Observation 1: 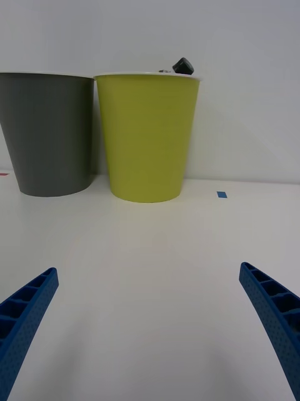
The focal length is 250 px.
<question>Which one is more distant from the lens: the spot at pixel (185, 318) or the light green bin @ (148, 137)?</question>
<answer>Measured from the camera, the farther of the spot at pixel (185, 318) and the light green bin @ (148, 137) is the light green bin @ (148, 137).</answer>
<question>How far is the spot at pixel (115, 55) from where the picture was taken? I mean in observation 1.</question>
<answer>Relative to the camera, the spot at pixel (115, 55) sits at a depth of 53.3 cm.</answer>
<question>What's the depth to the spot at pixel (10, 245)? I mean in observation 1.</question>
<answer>The distance between the lens and the spot at pixel (10, 245) is 34.2 cm.</answer>
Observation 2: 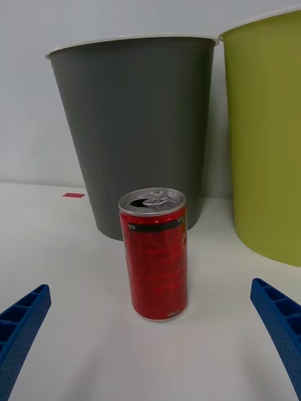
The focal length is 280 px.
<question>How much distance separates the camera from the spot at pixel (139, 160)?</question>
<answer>Measured from the camera, the spot at pixel (139, 160) is 31.2 cm away.</answer>
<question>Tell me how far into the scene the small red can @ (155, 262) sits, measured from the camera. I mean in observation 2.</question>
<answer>The distance between the lens and the small red can @ (155, 262) is 20.8 cm.</answer>
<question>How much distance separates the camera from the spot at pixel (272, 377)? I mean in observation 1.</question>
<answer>The camera sees the spot at pixel (272, 377) at a depth of 18.7 cm.</answer>
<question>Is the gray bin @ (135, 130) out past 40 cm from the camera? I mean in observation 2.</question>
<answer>no</answer>
